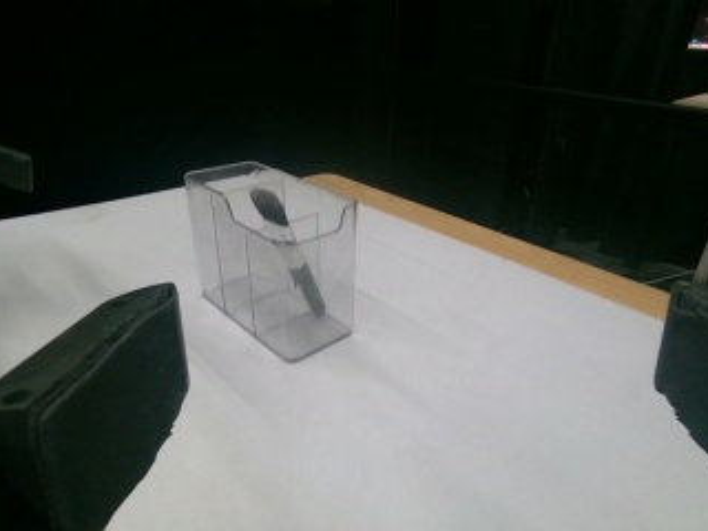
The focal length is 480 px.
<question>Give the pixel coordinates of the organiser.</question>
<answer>(273,253)</answer>
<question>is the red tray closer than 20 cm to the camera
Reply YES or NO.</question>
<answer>Red tray not found</answer>
